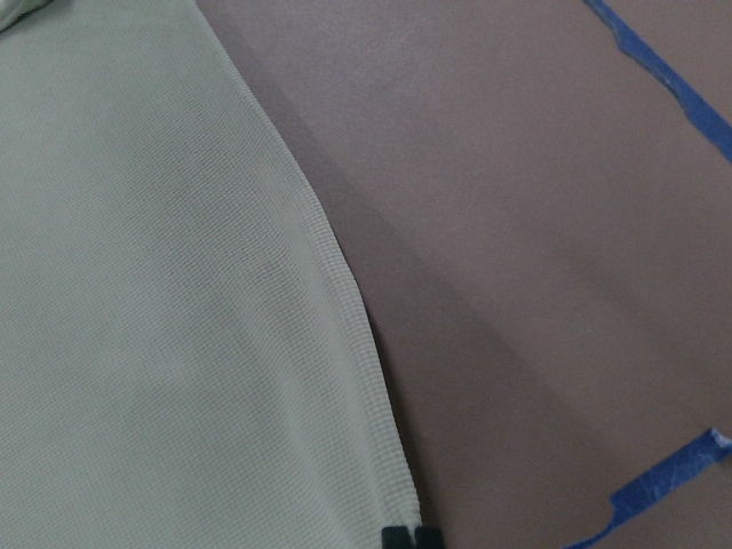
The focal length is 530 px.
Operator: What is the direct line distance between the spot at [316, 108] and the spot at [386, 466] (mm)?
Robot: 163 mm.
Operator: Give me the depth of the spot at [442, 170]. Report lengths in mm.
Robot: 231 mm.
Operator: checking depth order, the spot at [316, 108] or the spot at [636, 351] nearer the camera?
Robot: The spot at [636, 351].
Operator: Please determine how far apart the spot at [251, 267] and the spot at [636, 351] are. Report lengths in mm.
Robot: 163 mm.
Operator: The spot at [442, 170] from the spot at [564, 416], distance (mm)?
Robot: 112 mm.
Operator: Next: the spot at [251, 267] or the spot at [564, 416], which is closer to the camera?
Robot: The spot at [564, 416].
Operator: Estimate depth: the spot at [614, 431]. Report lengths in mm.
Robot: 196 mm.
Operator: depth from camera for the spot at [386, 466]
Report lengths in mm.
Robot: 175 mm.
